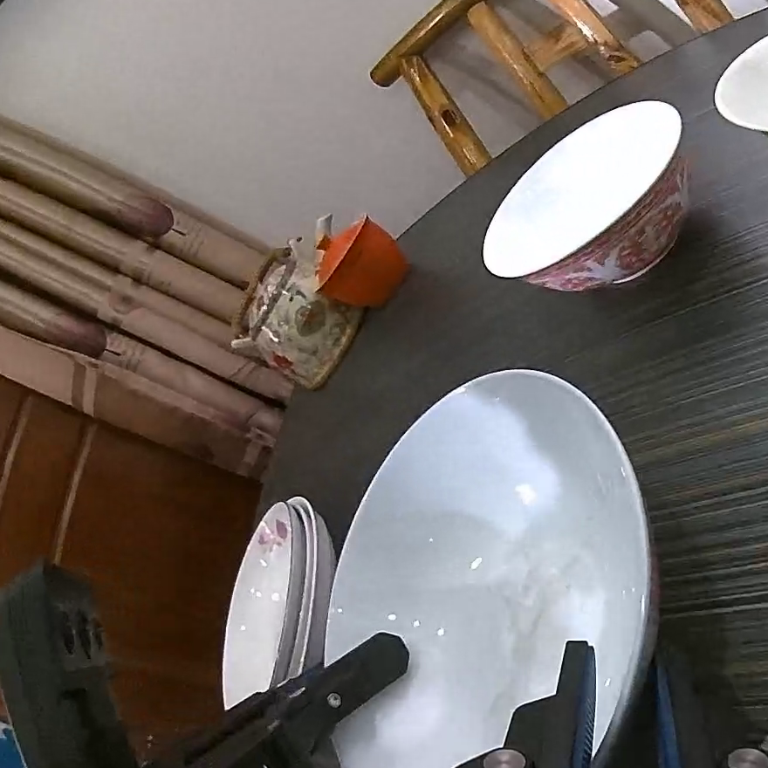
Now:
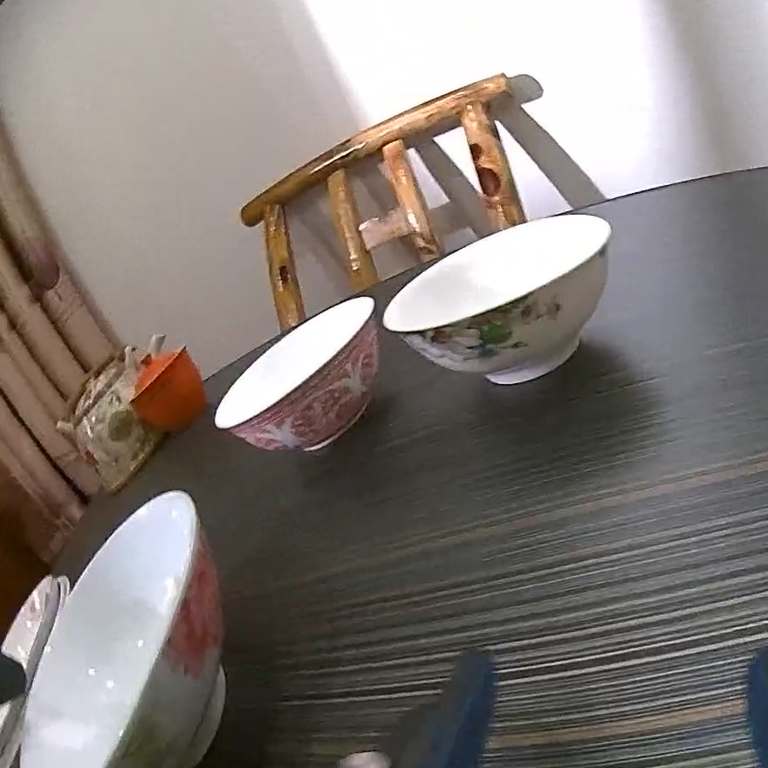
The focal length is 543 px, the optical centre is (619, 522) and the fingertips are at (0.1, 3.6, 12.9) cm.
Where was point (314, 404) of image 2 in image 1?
[646, 228]
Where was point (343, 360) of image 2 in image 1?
[672, 173]
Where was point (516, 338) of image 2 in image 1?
out of view
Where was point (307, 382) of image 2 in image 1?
[639, 203]
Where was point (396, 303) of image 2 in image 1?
[722, 103]
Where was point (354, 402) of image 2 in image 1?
[680, 220]
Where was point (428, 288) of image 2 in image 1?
[747, 85]
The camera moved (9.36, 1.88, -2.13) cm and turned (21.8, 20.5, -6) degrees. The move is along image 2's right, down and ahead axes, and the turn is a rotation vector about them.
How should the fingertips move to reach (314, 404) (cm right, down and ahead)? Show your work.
Same point in image 1: (646, 228)
Lens distortion: too large to triangulate
Depth by eye: about 22.8 cm
Right of the camera: about -14.8 cm
Down from the camera: about -5.7 cm
Offset = (right, down, depth) - fingertips = (-14.8, -5.7, 22.8) - (0.1, 3.6, 12.9) = (-14.9, -9.3, 9.9) cm
Between the fingers? no
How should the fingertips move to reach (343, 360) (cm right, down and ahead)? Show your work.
Same point in image 1: (672, 173)
Lens distortion: too large to triangulate
Depth by eye: about 23.0 cm
Right of the camera: about -13.4 cm
Down from the camera: about -7.8 cm
Offset = (right, down, depth) - fingertips = (-13.4, -7.8, 23.0) - (0.1, 3.6, 12.9) = (-13.5, -11.4, 10.1) cm
Between the fingers? no
